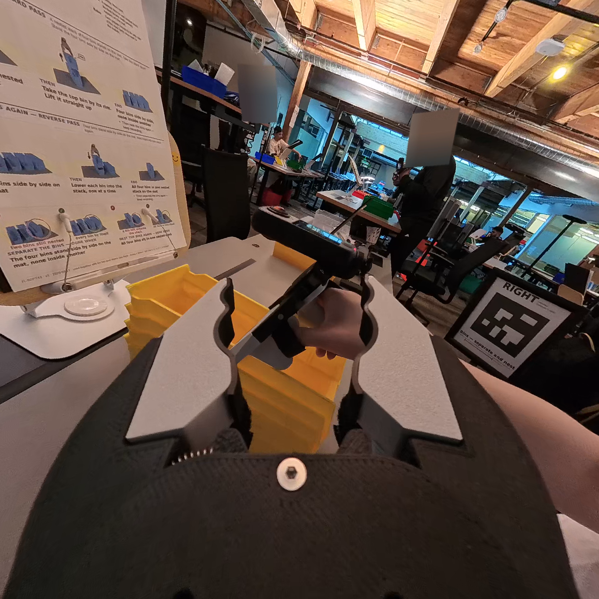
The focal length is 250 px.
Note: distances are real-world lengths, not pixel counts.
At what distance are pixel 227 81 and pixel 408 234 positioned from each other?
200.9cm

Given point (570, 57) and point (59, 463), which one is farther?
point (570, 57)

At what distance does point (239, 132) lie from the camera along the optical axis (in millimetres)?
3194

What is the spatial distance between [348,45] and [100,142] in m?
6.350

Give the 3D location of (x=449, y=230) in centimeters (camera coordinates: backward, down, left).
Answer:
(-455.6, -125.3, -271.7)

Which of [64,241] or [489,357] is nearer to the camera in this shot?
[64,241]

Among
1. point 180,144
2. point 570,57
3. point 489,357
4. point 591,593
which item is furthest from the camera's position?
point 570,57

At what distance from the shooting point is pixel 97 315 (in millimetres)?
464

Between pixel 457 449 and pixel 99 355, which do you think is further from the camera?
pixel 99 355

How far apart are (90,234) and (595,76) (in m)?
6.442

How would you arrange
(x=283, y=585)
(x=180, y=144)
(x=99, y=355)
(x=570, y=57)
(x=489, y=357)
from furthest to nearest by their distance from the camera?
(x=570, y=57) → (x=180, y=144) → (x=489, y=357) → (x=99, y=355) → (x=283, y=585)

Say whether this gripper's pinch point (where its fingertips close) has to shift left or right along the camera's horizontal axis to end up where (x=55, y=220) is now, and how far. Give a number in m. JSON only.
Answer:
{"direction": "left", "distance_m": 0.304}

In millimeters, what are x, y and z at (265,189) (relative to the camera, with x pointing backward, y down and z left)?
(-4802, -2096, 641)

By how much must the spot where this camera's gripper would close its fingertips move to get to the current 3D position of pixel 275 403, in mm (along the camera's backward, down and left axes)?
(-146, 138, 28)

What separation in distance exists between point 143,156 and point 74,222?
16.2cm

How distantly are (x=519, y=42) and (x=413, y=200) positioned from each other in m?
3.737

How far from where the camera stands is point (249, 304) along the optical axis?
0.378 metres

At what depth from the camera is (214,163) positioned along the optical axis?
107.1 cm

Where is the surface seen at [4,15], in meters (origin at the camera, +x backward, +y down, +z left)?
(-0.251, -0.284, 0.294)

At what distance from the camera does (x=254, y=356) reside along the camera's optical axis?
0.899ft

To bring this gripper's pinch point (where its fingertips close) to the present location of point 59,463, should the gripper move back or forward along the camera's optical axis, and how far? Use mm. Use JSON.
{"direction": "back", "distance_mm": 97}

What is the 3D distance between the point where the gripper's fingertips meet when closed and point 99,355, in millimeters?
430

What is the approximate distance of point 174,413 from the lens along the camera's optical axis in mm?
65

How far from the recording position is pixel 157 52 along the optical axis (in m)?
4.022

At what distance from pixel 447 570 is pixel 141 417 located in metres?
0.070

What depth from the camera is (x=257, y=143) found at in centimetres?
468.4

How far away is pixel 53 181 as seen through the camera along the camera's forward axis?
0.307m
